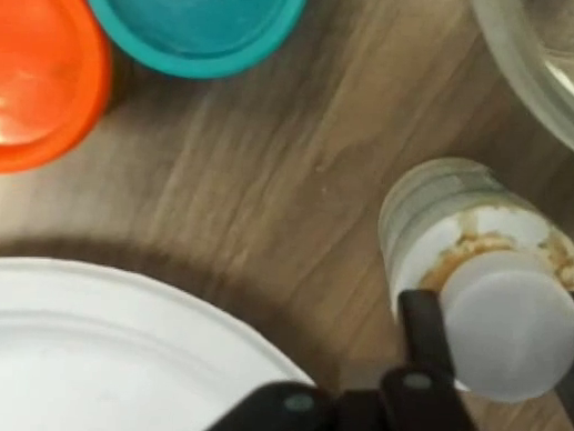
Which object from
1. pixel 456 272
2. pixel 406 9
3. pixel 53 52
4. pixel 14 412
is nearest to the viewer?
pixel 456 272

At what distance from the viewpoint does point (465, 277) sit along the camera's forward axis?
15.3 cm

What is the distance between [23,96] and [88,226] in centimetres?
6.7

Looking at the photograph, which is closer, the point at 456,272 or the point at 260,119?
the point at 456,272

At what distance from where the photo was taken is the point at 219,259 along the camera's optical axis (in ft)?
0.823

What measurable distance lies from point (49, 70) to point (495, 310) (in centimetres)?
11.2

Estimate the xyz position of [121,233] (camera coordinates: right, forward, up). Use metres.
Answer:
(-0.049, 0.251, -0.006)

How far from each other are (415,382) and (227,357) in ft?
0.398

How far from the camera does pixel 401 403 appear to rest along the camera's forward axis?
11.9 cm

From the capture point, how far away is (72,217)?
0.821 feet

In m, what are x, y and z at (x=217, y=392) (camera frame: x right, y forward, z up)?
(-0.021, 0.252, -0.055)

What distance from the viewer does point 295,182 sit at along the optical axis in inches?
9.63

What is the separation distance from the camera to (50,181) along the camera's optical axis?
9.78 inches

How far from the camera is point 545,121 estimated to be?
0.423 feet

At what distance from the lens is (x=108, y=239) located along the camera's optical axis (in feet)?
0.824

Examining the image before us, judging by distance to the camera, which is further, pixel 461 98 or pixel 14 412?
pixel 14 412

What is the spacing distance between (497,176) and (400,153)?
0.099ft

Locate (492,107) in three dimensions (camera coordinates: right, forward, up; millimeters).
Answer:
(61, 237, 32)

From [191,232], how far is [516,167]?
0.328ft

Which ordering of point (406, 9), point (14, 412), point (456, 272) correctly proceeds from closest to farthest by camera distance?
point (456, 272), point (406, 9), point (14, 412)

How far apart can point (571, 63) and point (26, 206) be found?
0.543 feet

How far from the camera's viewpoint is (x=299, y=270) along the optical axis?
0.250 m

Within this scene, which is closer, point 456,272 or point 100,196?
point 456,272
